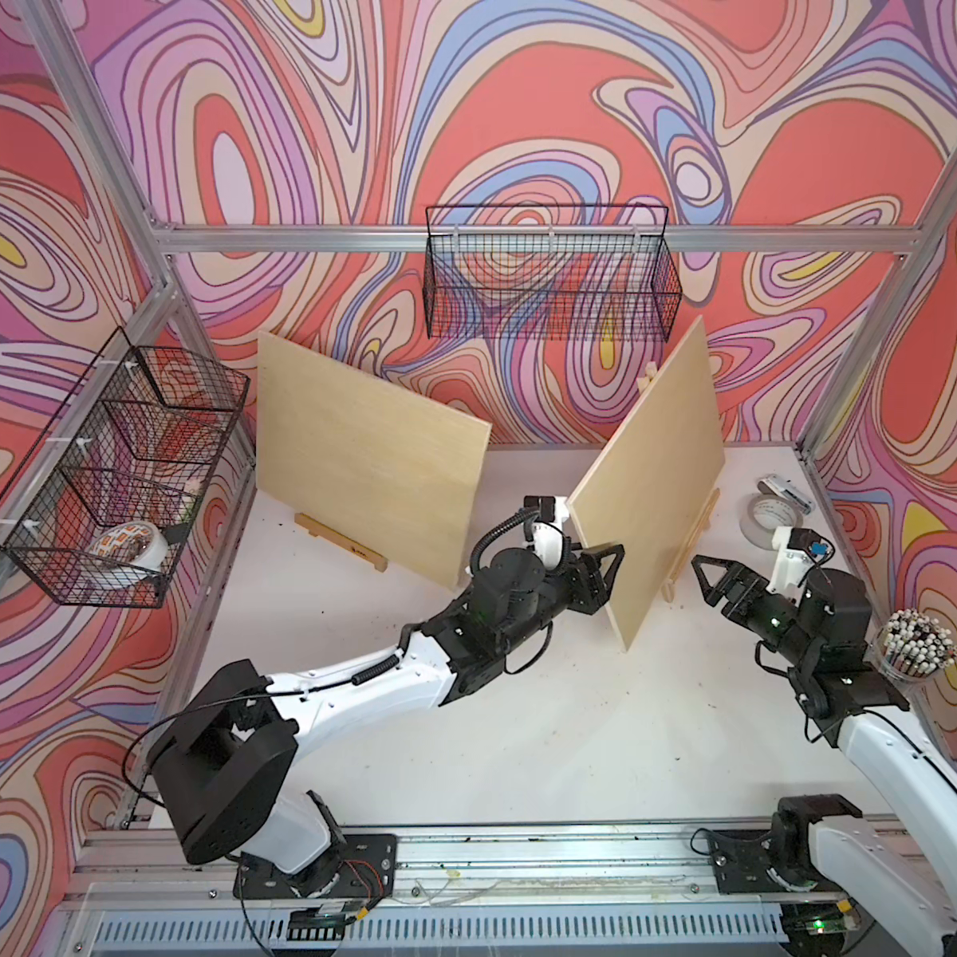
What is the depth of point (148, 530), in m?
0.736
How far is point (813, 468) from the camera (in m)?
1.254
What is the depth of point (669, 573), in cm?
92.9
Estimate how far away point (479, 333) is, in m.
1.074
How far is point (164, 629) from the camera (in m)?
0.979
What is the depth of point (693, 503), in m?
0.986
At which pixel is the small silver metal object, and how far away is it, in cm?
(783, 488), 112.2 cm
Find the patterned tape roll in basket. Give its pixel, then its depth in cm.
(145, 545), 72.7 cm
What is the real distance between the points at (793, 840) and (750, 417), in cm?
81.3
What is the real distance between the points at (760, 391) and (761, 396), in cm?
1.3
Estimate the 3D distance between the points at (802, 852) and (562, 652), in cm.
40.0
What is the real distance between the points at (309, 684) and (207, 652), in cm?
56.4
